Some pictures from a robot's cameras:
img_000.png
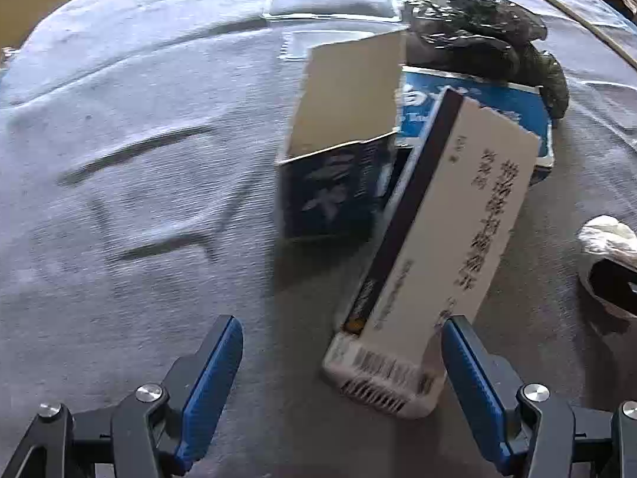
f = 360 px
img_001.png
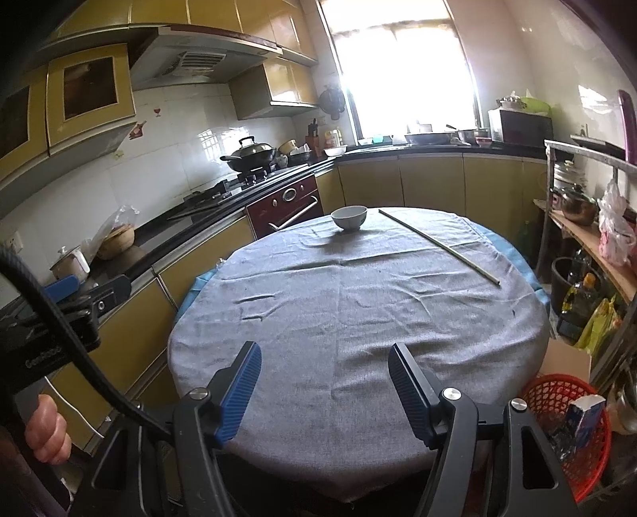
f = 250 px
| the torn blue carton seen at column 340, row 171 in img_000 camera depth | 11 centimetres. |
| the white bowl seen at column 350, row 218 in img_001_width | 10 centimetres. |
